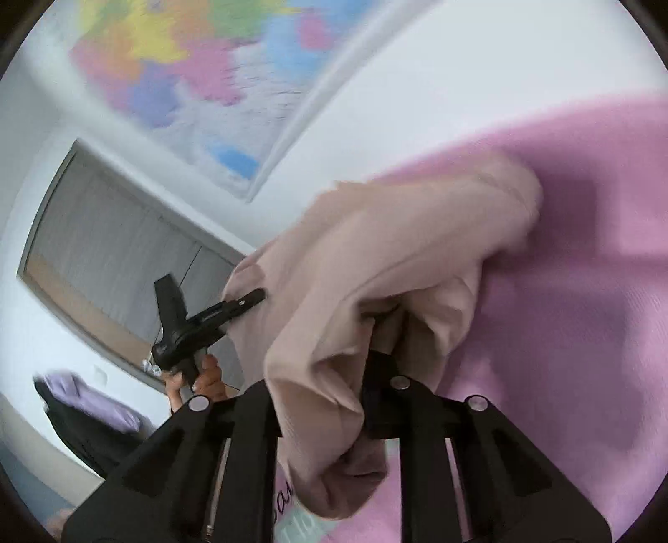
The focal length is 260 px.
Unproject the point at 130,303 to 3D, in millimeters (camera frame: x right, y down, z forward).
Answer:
(-1119, 158, 1080)

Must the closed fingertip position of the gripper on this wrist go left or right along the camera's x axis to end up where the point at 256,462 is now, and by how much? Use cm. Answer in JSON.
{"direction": "left", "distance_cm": 2.0}

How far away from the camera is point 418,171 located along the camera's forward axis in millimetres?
203

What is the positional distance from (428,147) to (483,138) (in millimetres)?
51

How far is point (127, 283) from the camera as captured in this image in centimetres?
106.6

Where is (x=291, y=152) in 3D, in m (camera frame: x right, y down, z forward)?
(-0.053, -0.148, 0.285)

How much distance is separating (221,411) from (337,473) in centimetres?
5.0

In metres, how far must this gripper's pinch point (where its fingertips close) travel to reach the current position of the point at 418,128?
0.166

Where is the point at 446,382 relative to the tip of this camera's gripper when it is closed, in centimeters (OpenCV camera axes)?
(6.7, 3.0, 0.9)

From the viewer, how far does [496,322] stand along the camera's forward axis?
12.8 centimetres

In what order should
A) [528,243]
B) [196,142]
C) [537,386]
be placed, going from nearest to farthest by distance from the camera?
[537,386] → [528,243] → [196,142]

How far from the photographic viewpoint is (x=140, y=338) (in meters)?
1.112

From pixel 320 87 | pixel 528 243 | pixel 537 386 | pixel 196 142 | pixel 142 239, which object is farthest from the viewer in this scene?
pixel 142 239

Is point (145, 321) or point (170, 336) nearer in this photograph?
point (170, 336)

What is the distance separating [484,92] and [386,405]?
0.571 ft

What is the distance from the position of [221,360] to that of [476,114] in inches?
59.85

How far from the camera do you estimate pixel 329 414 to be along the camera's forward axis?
0.071 meters

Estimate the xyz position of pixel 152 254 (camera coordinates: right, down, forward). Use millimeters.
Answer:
(-976, -105, 1123)

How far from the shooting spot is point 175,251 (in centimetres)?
118.1

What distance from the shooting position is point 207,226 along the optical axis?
1215 mm

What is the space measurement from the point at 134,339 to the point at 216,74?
1.483 m

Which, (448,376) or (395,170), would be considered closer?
(448,376)

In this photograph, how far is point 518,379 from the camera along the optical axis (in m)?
0.098

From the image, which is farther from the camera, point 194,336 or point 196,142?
point 196,142

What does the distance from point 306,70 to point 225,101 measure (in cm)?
13.0

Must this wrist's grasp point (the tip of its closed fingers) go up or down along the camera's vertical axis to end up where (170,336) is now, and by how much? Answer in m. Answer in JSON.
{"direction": "down", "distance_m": 0.039}

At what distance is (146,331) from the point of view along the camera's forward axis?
3.700 feet
